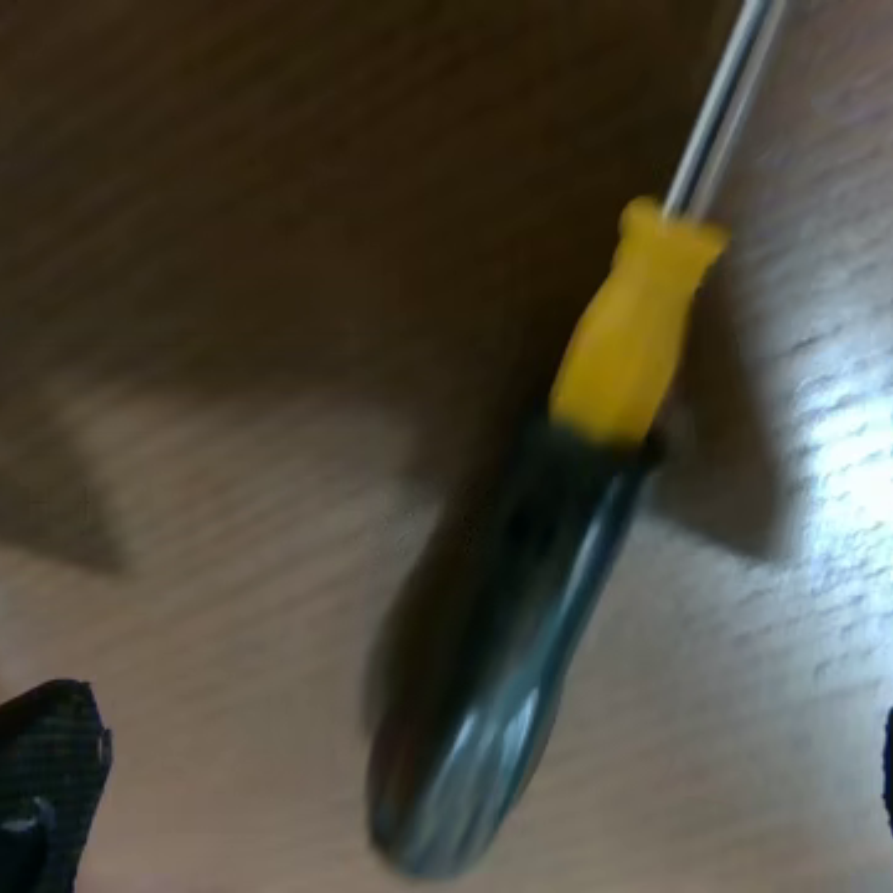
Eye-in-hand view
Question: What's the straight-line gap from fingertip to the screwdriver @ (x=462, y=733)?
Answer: roughly 0.8 centimetres

